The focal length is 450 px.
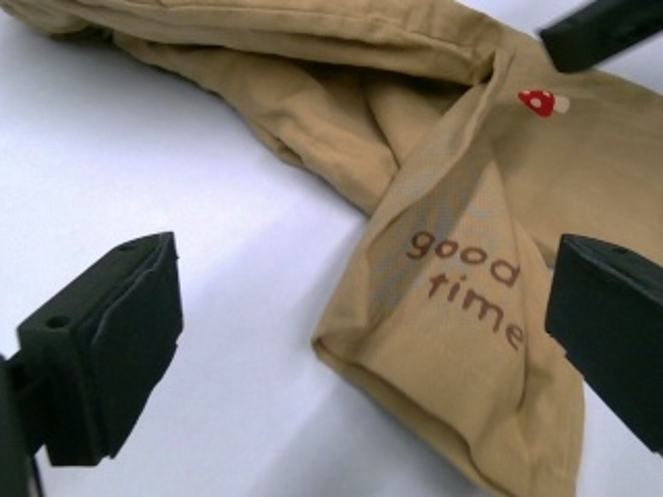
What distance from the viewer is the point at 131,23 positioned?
0.681 ft

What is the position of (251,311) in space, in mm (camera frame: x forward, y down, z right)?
(170, 24, -30)

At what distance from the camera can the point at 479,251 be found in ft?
0.546

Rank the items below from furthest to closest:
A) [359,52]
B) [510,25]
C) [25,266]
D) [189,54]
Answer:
[510,25] > [189,54] > [359,52] > [25,266]

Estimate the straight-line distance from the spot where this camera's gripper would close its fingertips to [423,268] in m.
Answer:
0.062

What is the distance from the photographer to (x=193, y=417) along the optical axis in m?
0.147

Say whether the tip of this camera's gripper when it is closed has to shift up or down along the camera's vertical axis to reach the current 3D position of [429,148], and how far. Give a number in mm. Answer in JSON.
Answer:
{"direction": "up", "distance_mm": 44}

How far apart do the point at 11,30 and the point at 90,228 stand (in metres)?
0.164

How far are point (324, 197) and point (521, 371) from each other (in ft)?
0.351

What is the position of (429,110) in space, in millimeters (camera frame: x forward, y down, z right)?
(222, -68, 49)

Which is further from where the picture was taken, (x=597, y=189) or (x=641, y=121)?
(x=641, y=121)

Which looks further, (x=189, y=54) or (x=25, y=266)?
(x=189, y=54)

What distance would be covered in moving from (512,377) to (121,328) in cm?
11.9

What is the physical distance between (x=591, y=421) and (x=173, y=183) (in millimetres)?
190

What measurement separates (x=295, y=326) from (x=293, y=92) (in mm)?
110

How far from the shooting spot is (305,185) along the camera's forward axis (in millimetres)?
206

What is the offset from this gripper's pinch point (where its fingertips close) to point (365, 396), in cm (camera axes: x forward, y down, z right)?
(4.3, 4.9, 0.2)

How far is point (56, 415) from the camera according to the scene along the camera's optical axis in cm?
6.6

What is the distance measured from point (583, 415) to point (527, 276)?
0.054m

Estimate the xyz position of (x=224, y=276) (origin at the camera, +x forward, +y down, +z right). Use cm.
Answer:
(17.7, 1.1, -4.2)

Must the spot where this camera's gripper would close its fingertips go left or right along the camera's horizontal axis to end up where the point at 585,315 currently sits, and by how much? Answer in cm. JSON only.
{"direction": "right", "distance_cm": 4.0}

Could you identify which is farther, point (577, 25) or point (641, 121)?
point (641, 121)

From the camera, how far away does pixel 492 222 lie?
0.577ft

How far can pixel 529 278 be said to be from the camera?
0.180 m

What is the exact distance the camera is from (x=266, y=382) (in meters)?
0.155

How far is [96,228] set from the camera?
0.612 feet

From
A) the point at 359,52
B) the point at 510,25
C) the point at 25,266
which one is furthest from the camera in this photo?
the point at 510,25
